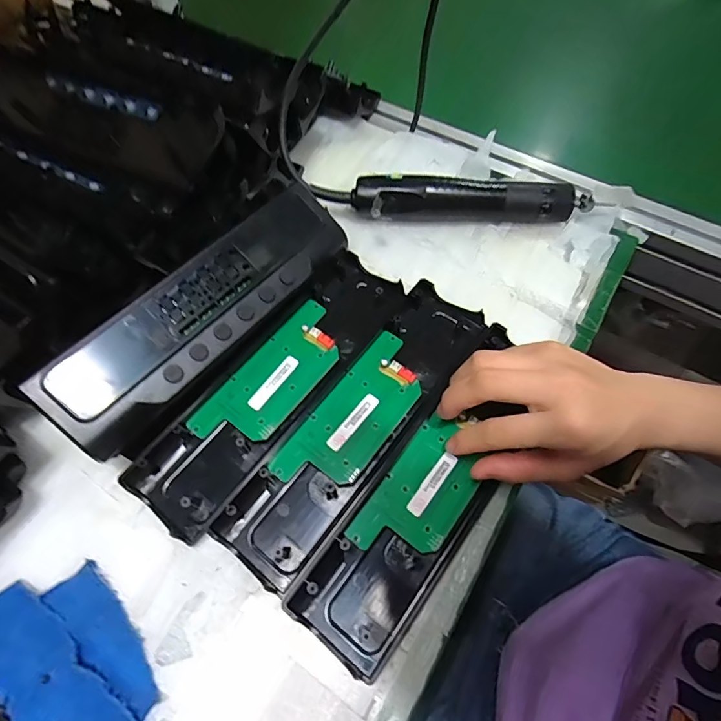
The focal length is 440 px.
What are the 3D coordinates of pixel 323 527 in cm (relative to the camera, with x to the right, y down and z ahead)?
(-2.5, 11.2, 29.3)

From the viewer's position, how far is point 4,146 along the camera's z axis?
347 mm

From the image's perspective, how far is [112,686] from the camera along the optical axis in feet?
0.818

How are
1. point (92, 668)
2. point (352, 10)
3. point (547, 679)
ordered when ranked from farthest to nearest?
point (352, 10)
point (547, 679)
point (92, 668)

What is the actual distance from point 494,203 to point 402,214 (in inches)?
3.28

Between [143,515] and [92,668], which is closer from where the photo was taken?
[92,668]

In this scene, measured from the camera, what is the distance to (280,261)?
1.102 ft

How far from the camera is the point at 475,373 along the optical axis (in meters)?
0.261

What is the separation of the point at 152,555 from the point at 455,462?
0.212 m

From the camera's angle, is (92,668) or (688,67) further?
(688,67)

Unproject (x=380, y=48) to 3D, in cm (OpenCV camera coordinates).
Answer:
(6.0, -94.3, 132.4)

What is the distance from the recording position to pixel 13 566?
28.3 centimetres

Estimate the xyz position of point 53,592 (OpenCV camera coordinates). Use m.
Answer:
(-0.193, 0.146, 0.276)

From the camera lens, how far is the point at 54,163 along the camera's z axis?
0.346m

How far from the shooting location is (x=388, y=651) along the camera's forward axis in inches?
10.31

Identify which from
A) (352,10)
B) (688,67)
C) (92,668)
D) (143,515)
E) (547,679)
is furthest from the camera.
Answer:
(352,10)

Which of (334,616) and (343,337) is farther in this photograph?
(343,337)

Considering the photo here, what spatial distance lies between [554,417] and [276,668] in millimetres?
219

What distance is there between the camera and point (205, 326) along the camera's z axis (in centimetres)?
30.8

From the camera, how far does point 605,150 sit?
2.571 feet

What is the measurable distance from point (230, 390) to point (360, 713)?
0.221 meters

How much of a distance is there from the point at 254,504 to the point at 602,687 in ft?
0.937

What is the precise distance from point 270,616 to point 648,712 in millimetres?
224
